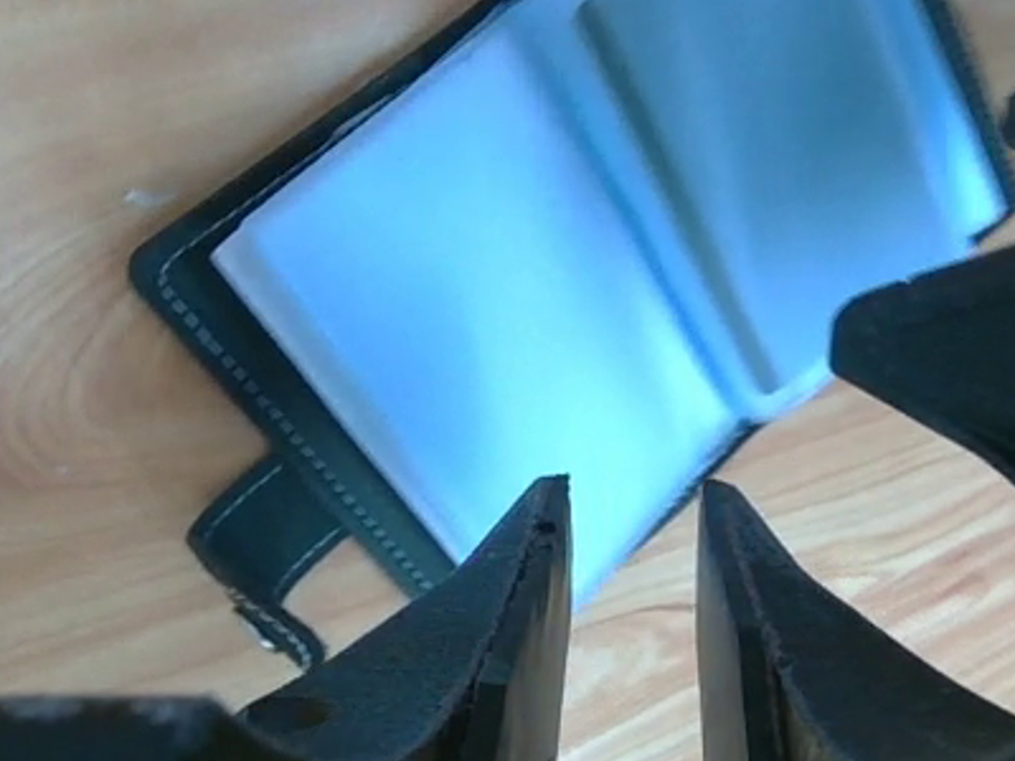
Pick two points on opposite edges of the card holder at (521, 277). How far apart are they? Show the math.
Physical size ≈ 9.8 cm
Edge pixels: (430, 39), (729, 449)
Size in the image = √((729 - 430)² + (449 - 39)²) = 507 px
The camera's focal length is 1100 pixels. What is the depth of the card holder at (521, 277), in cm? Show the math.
Distance = focal length × physical size / size in the image = 1100 × 9.8 / 507 = 21.3 cm
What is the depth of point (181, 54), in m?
0.168
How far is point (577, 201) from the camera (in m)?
0.195
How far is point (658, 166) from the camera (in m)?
0.199
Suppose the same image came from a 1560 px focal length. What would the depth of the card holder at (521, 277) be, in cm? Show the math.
Distance = focal length × physical size / size in the image = 1560 × 9.8 / 507 = 30.2 cm
